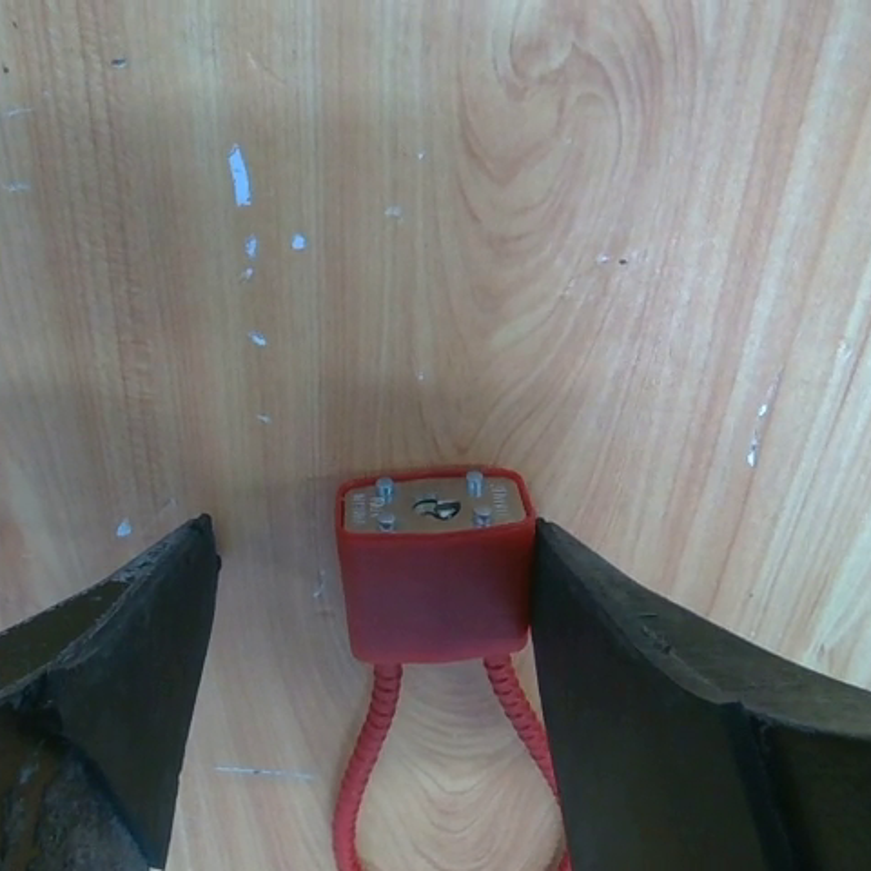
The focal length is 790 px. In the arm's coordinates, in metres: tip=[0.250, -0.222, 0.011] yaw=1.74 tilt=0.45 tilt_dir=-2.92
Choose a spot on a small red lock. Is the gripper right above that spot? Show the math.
Small red lock: pixel (436, 525)
Going straight down, the gripper lands at: (371, 534)
Error right in the image ≈ 0.011 m
Error up in the image ≈ 0.010 m
Image right, in the arm's axes = (cos(yaw), sin(yaw)) = (cos(1.74), sin(1.74)) = (-0.168, 0.986)
Image up, in the arm's axes = (-sin(yaw), cos(yaw)) = (-0.986, -0.168)
Move = error right × image right + error up × image up = 0.011 × (-0.168, 0.986) + 0.010 × (-0.986, -0.168) = (-0.012, 0.009) m
New position = tip + move = (0.250, -0.222) + (-0.012, 0.009) = (0.238, -0.213) m
Distance to move = √((-0.012)² + 0.009²) = 0.015 m
Lined up (within 0.02 m)? 0.015 < 0.02, so yes
